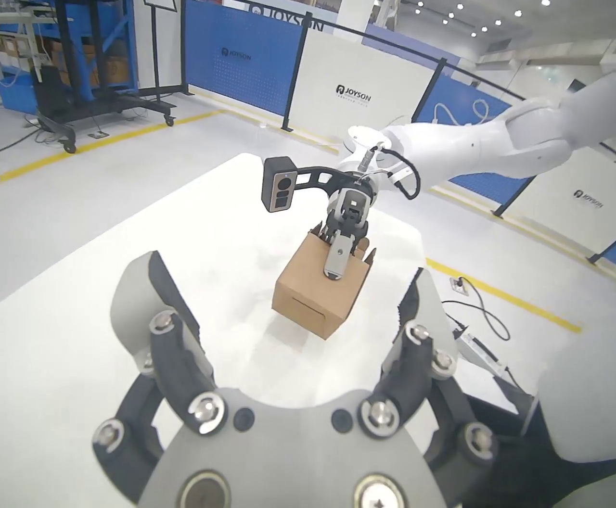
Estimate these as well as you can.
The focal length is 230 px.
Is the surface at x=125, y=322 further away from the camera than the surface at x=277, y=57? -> no
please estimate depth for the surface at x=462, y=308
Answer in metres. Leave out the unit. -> 1.41
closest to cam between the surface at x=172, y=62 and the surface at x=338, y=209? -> surface at x=338, y=209
